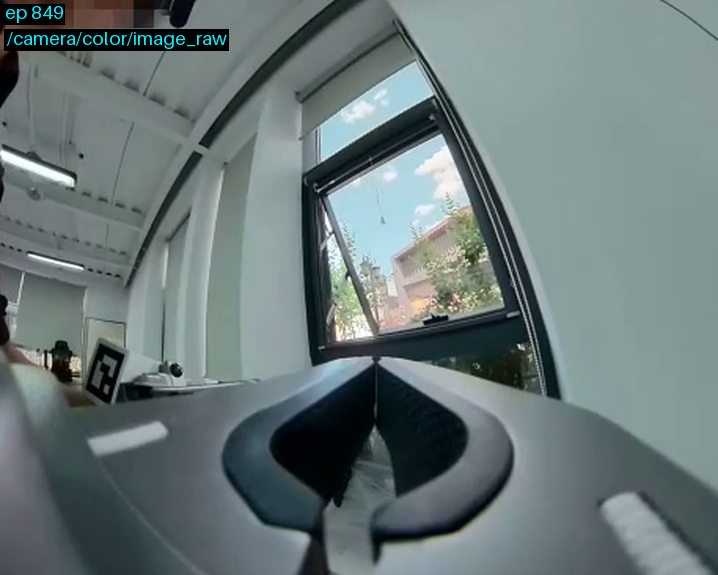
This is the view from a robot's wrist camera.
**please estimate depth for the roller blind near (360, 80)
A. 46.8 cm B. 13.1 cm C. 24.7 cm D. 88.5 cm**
D

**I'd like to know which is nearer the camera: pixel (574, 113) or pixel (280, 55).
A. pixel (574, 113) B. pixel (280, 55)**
A

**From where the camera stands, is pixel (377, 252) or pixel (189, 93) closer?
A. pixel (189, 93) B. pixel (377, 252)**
B

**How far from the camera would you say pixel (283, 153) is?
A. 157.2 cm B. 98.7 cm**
B

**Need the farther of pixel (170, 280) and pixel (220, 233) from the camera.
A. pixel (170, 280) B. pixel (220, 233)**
A

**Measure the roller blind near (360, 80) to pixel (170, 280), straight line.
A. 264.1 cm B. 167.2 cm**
A

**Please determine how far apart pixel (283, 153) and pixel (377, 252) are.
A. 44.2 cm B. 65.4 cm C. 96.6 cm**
B

